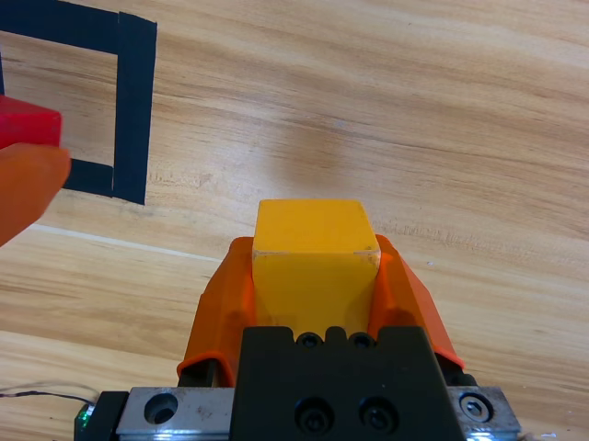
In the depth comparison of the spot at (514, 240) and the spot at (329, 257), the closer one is the spot at (329, 257).
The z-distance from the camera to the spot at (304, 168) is 21.4 centimeters.
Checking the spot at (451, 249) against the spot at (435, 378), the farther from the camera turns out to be the spot at (451, 249).
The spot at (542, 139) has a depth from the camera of 20.6 centimeters.
